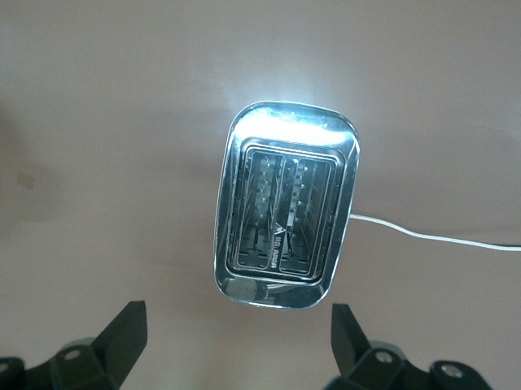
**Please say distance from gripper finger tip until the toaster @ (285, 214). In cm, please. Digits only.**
21.3

